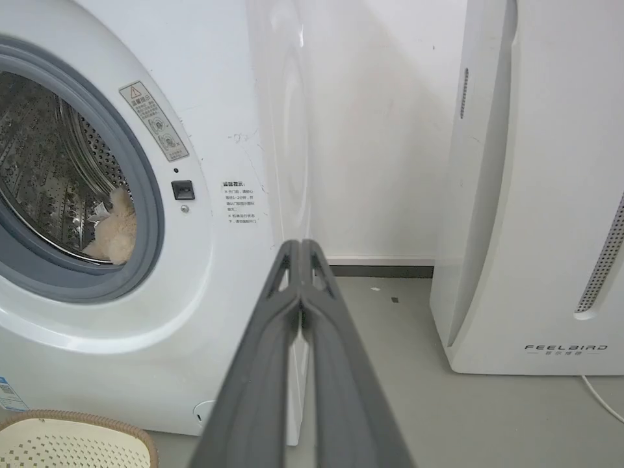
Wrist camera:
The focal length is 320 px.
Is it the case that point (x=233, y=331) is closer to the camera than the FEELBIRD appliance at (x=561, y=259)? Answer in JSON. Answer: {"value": true}
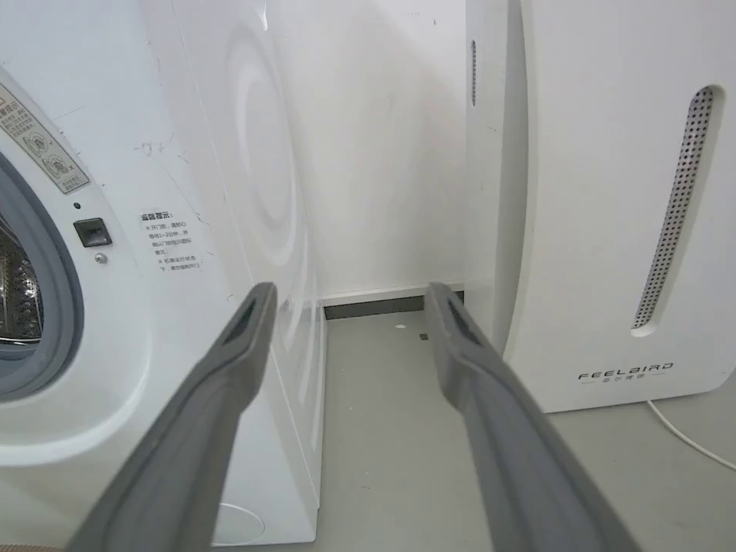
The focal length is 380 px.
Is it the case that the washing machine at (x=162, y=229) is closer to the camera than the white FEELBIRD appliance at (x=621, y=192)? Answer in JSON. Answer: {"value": true}
